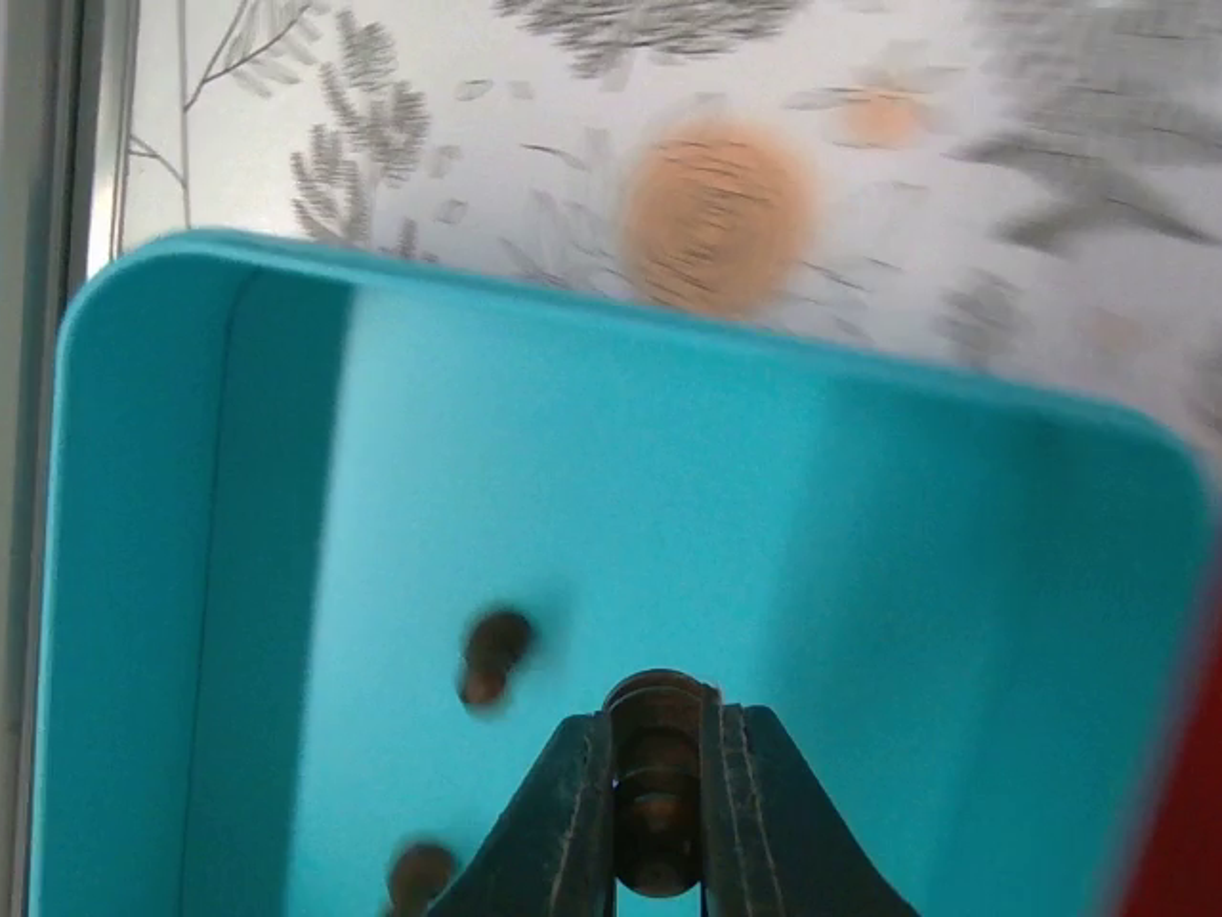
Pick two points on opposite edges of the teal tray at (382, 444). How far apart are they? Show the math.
Real size ≈ 18.8 cm
Opposite edges: (47, 570), (1197, 626)
Size in the image = √((1197 − 47)² + (626 − 570)²) = 1151 px
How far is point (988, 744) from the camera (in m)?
0.193
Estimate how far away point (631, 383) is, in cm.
17.7
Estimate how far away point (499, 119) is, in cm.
16.7
